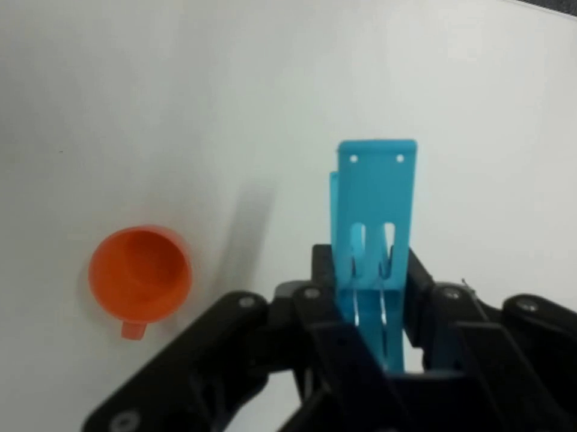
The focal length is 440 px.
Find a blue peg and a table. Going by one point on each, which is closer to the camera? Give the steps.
Blue peg: pixel (375, 192), depth ≈ 13.7 cm
Table: pixel (521, 149), depth ≈ 29.6 cm
Comparison: 13.7 < 29.6
Answer: blue peg
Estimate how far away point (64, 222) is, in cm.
28.7
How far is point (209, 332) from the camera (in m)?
0.108
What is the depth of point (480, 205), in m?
0.302
